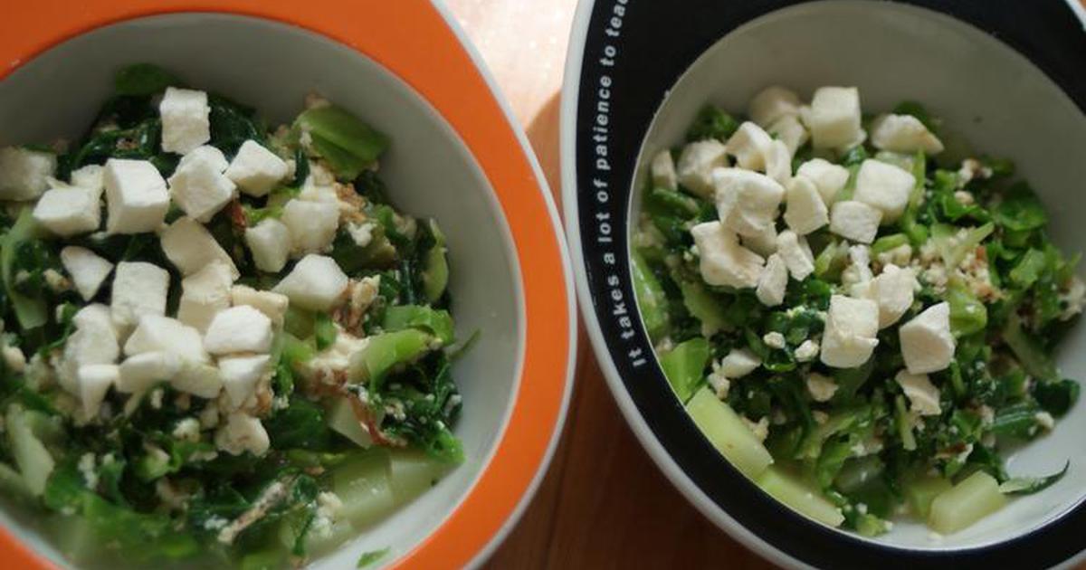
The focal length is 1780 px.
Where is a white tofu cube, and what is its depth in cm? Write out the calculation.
Position in the image: (166, 338)
Edges: (131, 333), (202, 346)
Span in pixels = √((202 − 131)² + (346 − 333)²) = 72 px
True span ≈ 1.5 cm
Distance from the camera = focal length × true span / span in pixels = 1780 × 1.5 / 72 = 37.1 cm
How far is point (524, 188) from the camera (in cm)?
40.4
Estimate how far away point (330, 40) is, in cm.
40.2
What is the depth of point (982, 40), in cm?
45.3
